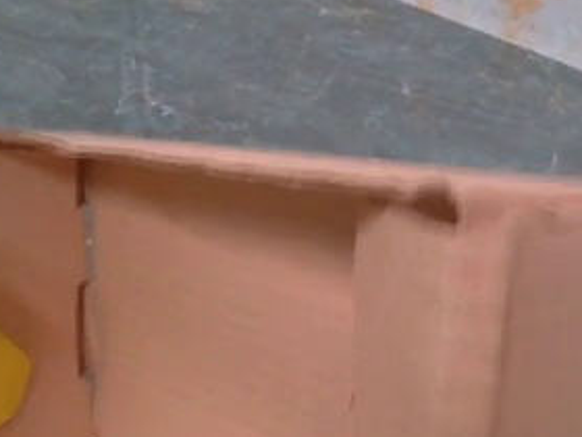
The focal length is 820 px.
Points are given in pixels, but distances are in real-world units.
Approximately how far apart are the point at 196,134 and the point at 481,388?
1.195 feet

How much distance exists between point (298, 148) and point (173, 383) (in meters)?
0.249

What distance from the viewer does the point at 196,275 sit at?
184 millimetres

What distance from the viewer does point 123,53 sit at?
1.687 feet

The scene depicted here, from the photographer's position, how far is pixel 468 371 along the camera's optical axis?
0.086 metres

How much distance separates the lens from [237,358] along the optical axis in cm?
17.7

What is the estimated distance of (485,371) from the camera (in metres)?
0.086

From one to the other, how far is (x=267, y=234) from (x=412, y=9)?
442mm

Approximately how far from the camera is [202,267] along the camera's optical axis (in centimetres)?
18.2

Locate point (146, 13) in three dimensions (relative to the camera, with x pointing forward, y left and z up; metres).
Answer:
(0.561, 0.095, 0.135)

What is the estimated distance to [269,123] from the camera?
1.468 feet

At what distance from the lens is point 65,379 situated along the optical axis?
21.1cm

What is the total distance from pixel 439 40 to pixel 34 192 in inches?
15.05

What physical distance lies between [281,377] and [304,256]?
27mm

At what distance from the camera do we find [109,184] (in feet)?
0.672

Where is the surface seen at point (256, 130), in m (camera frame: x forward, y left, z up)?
(0.441, 0.018, 0.046)

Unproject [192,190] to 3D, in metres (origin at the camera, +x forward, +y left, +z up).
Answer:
(0.183, 0.022, 0.006)
